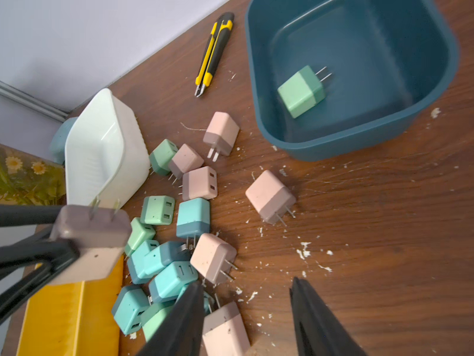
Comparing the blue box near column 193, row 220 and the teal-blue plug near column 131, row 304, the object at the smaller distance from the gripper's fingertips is the blue box.
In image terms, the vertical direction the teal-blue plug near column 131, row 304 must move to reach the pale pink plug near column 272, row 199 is up.
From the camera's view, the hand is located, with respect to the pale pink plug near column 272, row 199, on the left.
